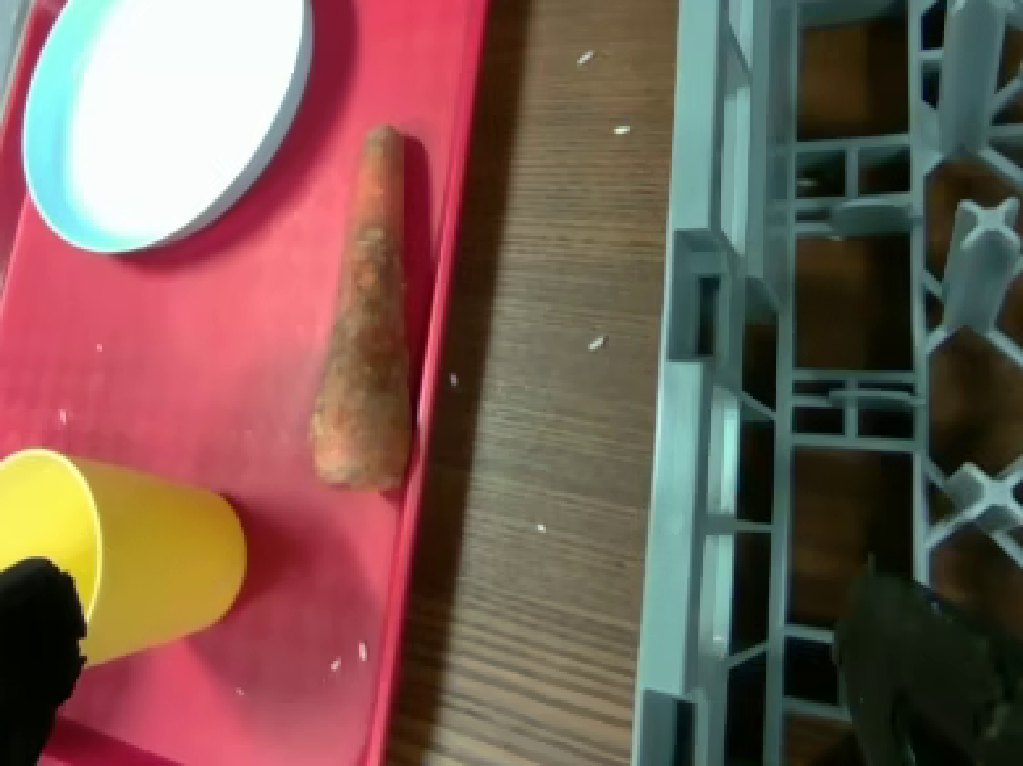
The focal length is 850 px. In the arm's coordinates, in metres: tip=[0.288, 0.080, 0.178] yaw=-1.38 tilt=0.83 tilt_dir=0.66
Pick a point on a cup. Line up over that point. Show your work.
Cup: pixel (142, 533)
Where the gripper would land: (648, 579)
Offset right in the image ≈ -0.180 m
Offset up in the image ≈ 0.009 m
Image right, in the arm's axes = (cos(yaw), sin(yaw)) = (cos(-1.38), sin(-1.38)) = (0.190, -0.982)
Image up, in the arm's axes = (-sin(yaw), cos(yaw)) = (0.982, 0.190)
Move = offset right × image right + offset up × image up = -0.180 × (0.190, -0.982) + 0.009 × (0.982, 0.190) = (-0.025, 0.178) m
New position = tip + move = (0.288, 0.080) + (-0.025, 0.178) = (0.263, 0.258) m
Distance to move = √((-0.025)² + 0.178²) = 0.180 m
Lined up before the move (within 0.02 m)? 0.180 ≥ 0.02, so no
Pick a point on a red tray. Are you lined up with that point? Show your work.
Red tray: pixel (132, 360)
Where the gripper would land: (648, 579)
Offset right in the image ≈ -0.264 m
Offset up in the image ≈ 0.088 m
Image right, in the arm's axes = (cos(yaw), sin(yaw)) = (cos(-1.38), sin(-1.38)) = (0.190, -0.982)
Image up, in the arm's axes = (-sin(yaw), cos(yaw)) = (0.982, 0.190)
Move = offset right × image right + offset up × image up = -0.264 × (0.190, -0.982) + 0.088 × (0.982, 0.190) = (0.036, 0.276) m
New position = tip + move = (0.288, 0.080) + (0.036, 0.276) = (0.324, 0.356) m
Distance to move = √(0.036² + 0.276²) = 0.278 m
Lined up (within 0.02 m)? 0.278 ≥ 0.02, so no
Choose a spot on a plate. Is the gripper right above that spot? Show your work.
Plate: pixel (174, 66)
Where the gripper would land: (648, 579)
Offset right in the image ≈ -0.255 m
Offset up in the image ≈ 0.239 m
Image right, in the arm's axes = (cos(yaw), sin(yaw)) = (cos(-1.38), sin(-1.38)) = (0.190, -0.982)
Image up, in the arm's axes = (-sin(yaw), cos(yaw)) = (0.982, 0.190)
Move = offset right × image right + offset up × image up = -0.255 × (0.190, -0.982) + 0.239 × (0.982, 0.190) = (0.186, 0.296) m
New position = tip + move = (0.288, 0.080) + (0.186, 0.296) = (0.474, 0.376) m
Distance to move = √(0.186² + 0.296²) = 0.350 m
Lined up (within 0.02 m)? 0.350 ≥ 0.02, so no
